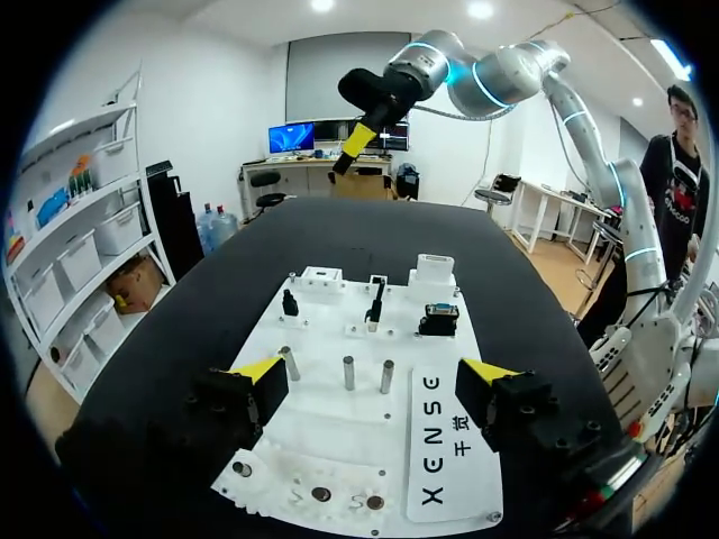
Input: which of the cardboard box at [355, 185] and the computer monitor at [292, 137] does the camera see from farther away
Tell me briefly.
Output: Looks like the computer monitor.
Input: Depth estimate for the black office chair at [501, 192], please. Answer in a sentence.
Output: I'd say 191.8 centimetres.
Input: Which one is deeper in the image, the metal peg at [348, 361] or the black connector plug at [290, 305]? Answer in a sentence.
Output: The black connector plug is the farther one.
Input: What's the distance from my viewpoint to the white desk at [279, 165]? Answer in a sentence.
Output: That's 217.8 centimetres.
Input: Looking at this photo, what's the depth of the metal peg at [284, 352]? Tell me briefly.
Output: 17.0 centimetres from the camera.
